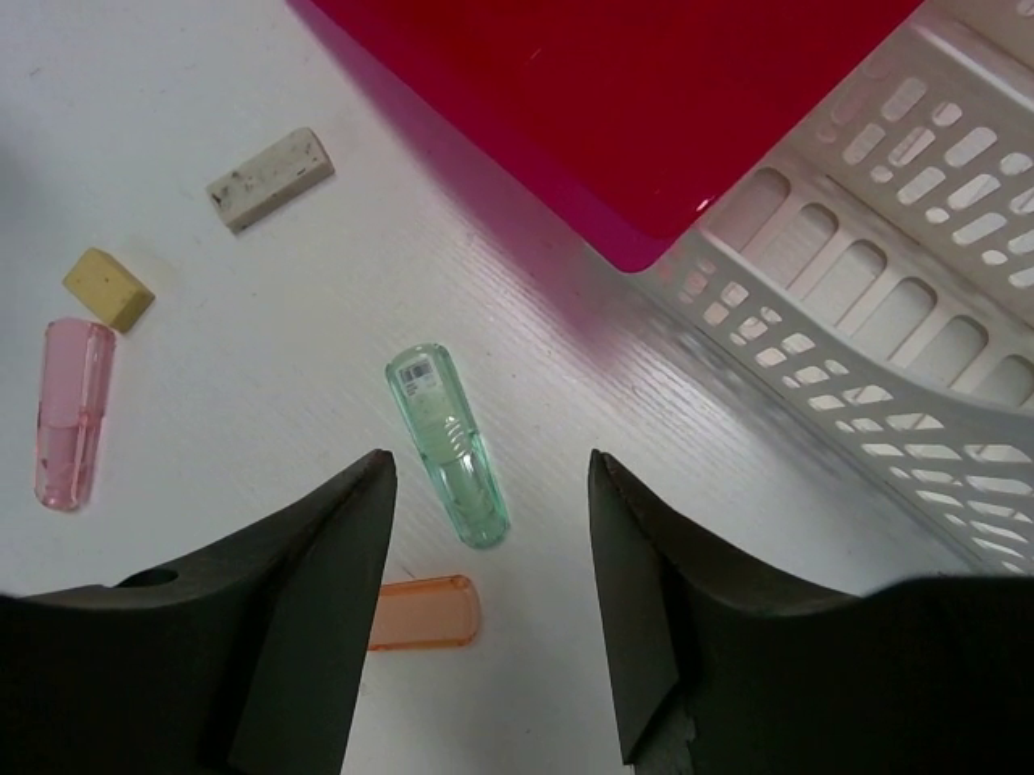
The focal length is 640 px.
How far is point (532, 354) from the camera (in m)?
0.266
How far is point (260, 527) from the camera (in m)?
0.098
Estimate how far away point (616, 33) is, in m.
0.180
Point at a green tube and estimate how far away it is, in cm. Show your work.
Location: (449, 444)
Endpoints: (410, 347), (492, 544)
Apparent span = sqrt((492 - 410)^2 + (544 - 347)^2) = 213 px
Real span ≈ 8.7 cm
Depth = focal length * real span / apparent span = 640 * 8.7 / 213 = 26.1 cm
